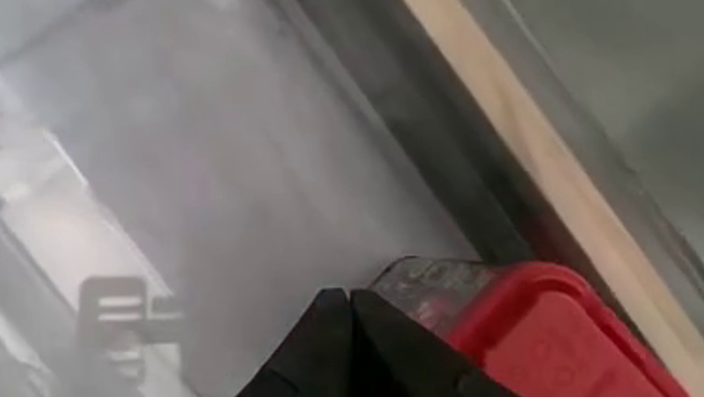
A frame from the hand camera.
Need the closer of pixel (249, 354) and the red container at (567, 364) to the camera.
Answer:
The red container at (567, 364)
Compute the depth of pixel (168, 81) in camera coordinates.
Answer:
Around 7.1 in
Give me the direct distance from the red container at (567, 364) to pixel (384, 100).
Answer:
Around 4.2 in
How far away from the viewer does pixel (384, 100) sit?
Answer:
Around 7.6 in
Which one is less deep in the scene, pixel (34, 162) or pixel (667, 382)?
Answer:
Pixel (667, 382)
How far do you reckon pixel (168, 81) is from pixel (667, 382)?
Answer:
Around 5.8 in
